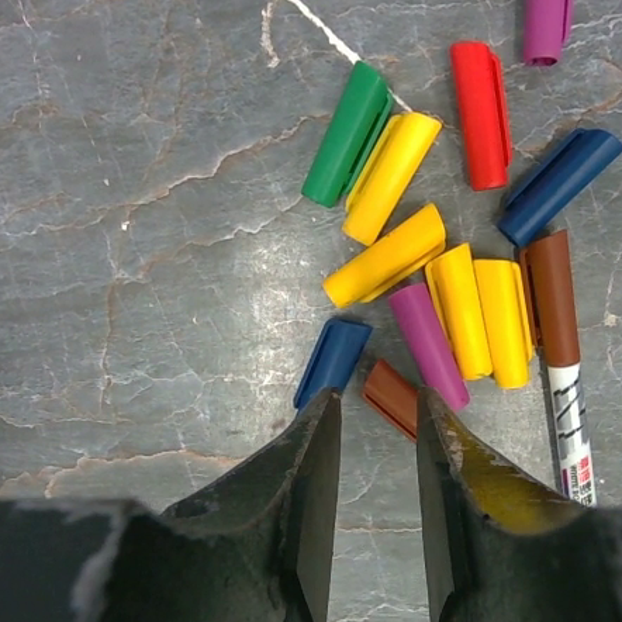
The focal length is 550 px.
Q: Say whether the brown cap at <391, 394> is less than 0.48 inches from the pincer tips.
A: no
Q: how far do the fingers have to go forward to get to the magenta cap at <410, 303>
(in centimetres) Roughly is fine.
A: 3 centimetres
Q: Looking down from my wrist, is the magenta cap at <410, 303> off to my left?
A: no
